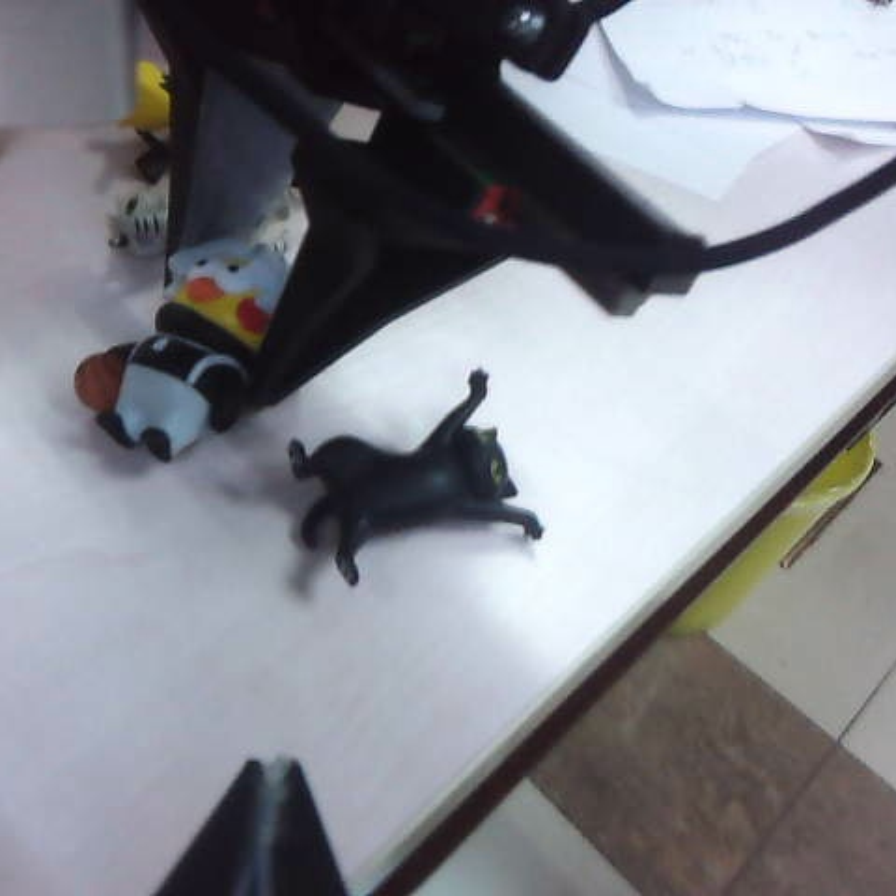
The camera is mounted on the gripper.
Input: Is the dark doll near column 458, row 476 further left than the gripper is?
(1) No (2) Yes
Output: (1) No
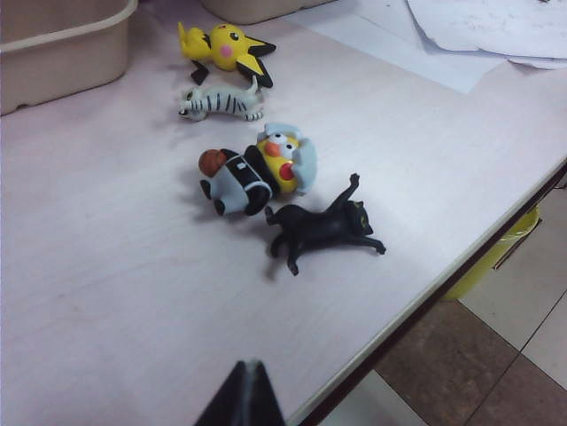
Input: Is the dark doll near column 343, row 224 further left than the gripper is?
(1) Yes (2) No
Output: (2) No
